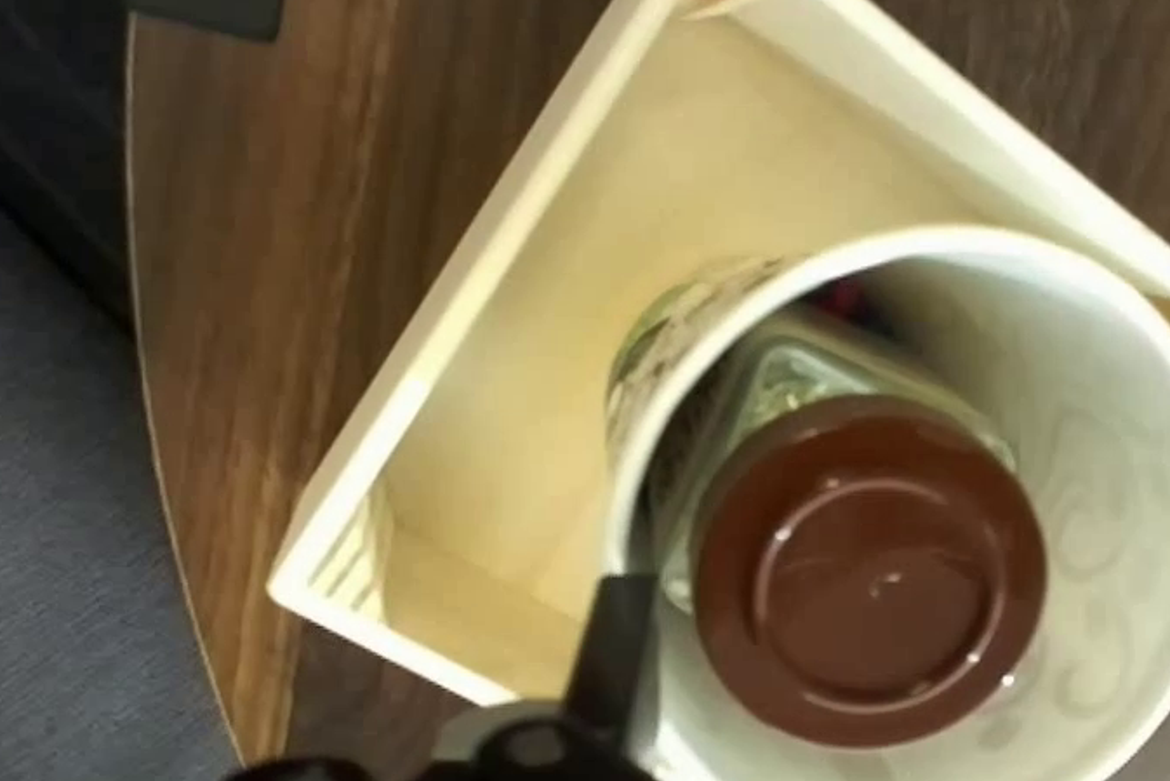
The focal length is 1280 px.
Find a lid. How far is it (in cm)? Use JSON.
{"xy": [868, 548], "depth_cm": 15.5}
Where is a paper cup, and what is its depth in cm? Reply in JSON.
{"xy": [1023, 322], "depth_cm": 20.1}
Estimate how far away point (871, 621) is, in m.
0.157
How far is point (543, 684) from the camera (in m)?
0.234
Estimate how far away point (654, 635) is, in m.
0.145
